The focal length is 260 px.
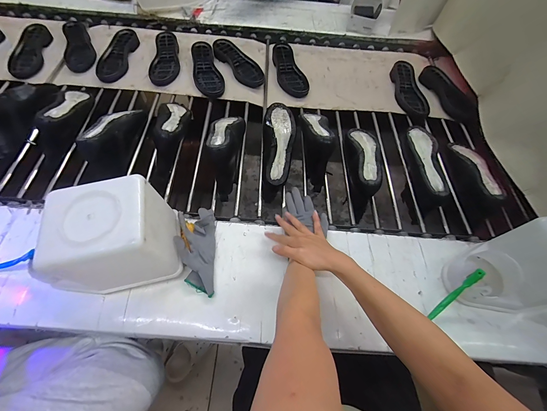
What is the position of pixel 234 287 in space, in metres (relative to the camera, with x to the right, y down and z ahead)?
(-0.076, 0.160, 0.505)

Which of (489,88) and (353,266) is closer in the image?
(353,266)

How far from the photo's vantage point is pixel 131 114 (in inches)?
27.19

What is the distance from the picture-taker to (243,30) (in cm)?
102.0

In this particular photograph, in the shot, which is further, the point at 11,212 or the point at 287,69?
the point at 287,69

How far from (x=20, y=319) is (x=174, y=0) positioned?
1.133 m

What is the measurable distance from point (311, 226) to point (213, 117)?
18.97 inches

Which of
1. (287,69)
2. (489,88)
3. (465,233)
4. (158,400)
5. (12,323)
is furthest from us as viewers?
(158,400)

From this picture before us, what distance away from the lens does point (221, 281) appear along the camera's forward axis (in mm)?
512

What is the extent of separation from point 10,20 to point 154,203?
123.2cm

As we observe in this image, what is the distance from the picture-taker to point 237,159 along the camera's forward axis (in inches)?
26.73

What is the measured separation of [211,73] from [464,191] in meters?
0.835

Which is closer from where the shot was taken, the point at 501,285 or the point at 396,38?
the point at 501,285

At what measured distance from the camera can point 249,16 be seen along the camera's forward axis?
3.426 ft

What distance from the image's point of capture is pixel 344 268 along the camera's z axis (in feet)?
1.392

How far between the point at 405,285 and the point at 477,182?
1.075ft

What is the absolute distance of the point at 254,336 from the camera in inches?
18.50

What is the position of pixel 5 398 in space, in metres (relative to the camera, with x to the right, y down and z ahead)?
(-0.487, 0.350, 0.469)

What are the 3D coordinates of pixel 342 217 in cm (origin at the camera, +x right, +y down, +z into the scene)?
(21.7, 3.9, 81.5)

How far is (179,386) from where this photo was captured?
3.443ft

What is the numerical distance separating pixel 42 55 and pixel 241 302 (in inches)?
42.76

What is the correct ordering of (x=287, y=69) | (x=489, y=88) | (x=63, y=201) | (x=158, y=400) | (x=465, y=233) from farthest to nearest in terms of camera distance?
(x=158, y=400)
(x=287, y=69)
(x=489, y=88)
(x=465, y=233)
(x=63, y=201)

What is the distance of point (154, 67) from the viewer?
86.9cm
